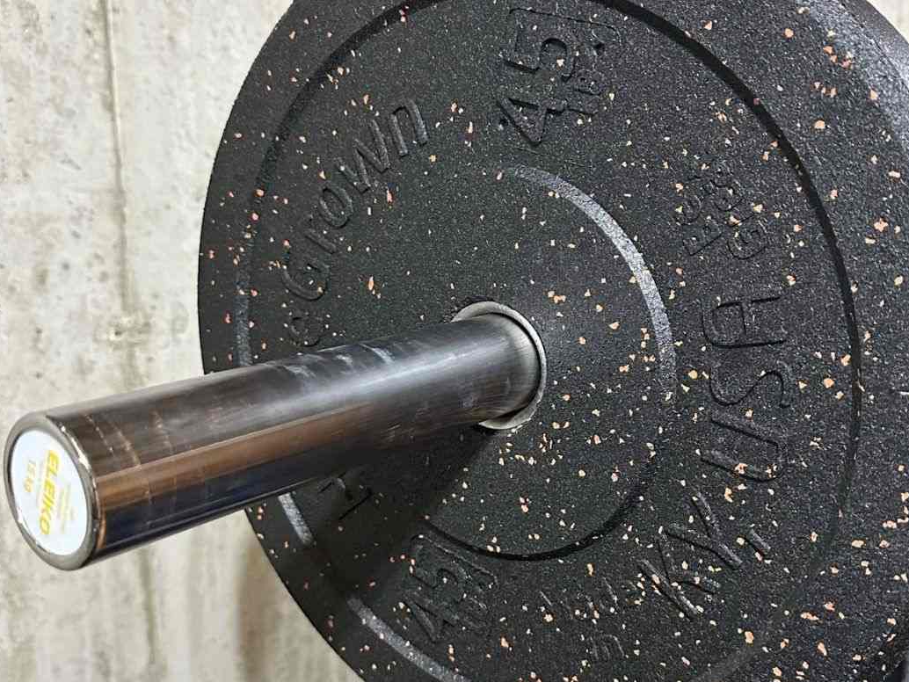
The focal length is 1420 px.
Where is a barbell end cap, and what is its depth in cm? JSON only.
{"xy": [52, 491], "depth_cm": 44.9}
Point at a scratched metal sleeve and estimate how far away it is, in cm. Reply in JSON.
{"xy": [271, 428], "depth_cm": 48.1}
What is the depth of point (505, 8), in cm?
55.7
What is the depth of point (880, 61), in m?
0.482
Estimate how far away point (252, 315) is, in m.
0.651
